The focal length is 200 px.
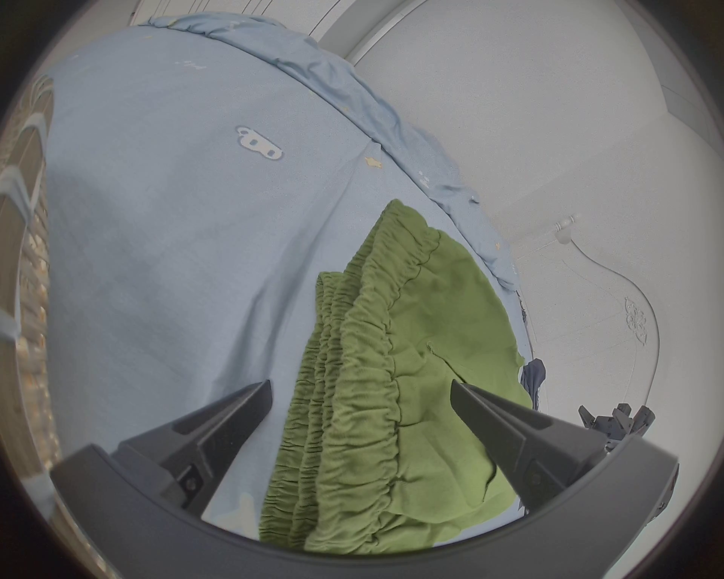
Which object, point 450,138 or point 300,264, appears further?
point 450,138

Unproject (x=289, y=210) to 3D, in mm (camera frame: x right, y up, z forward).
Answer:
(-52, 57, 130)

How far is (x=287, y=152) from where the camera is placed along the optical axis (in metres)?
0.15

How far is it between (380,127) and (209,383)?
0.49 m

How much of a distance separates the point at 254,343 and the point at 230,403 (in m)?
0.03

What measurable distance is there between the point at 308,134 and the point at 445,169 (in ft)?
1.43

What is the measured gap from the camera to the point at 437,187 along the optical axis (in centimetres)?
41.2

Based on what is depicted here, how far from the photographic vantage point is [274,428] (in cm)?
7.2

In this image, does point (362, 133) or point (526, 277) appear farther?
point (526, 277)

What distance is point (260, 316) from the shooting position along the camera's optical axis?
0.298ft

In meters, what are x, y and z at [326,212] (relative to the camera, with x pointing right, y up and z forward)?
(-0.030, 0.065, 0.156)

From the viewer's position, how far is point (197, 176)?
0.293 feet

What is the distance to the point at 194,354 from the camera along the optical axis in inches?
2.51

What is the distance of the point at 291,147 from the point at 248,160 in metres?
0.06

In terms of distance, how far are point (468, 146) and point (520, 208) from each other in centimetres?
63.8

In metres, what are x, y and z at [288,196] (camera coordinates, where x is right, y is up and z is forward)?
(-0.056, 0.071, 0.134)

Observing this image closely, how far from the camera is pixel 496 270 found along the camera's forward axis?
0.60 meters

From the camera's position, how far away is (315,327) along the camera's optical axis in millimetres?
109

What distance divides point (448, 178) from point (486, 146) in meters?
1.09

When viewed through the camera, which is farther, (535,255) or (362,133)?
(535,255)

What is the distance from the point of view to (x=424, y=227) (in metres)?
0.10

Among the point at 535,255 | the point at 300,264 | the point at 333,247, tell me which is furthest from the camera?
the point at 535,255

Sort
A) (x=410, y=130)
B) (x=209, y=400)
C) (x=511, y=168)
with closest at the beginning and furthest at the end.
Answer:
(x=209, y=400) → (x=410, y=130) → (x=511, y=168)
